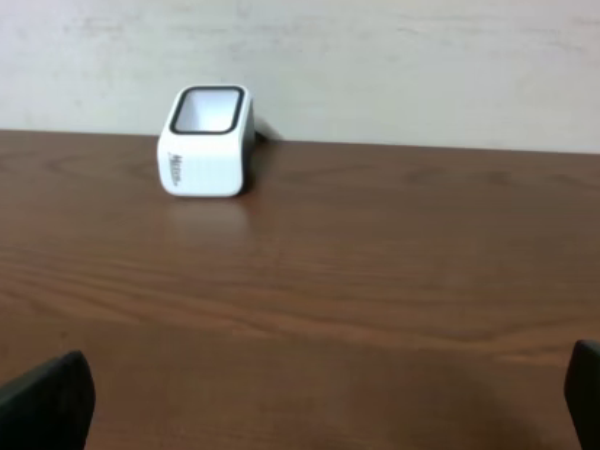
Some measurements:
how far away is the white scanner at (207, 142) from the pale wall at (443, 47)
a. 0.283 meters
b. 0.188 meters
a.
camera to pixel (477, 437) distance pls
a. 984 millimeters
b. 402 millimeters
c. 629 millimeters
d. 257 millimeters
d.
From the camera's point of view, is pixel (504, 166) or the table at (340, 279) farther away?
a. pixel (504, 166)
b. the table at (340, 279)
a.
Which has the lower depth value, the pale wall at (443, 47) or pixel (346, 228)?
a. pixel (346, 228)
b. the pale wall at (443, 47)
a.
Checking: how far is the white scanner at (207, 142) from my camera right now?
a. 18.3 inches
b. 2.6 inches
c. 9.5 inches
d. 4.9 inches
a.
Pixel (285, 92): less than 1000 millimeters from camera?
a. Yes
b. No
a.
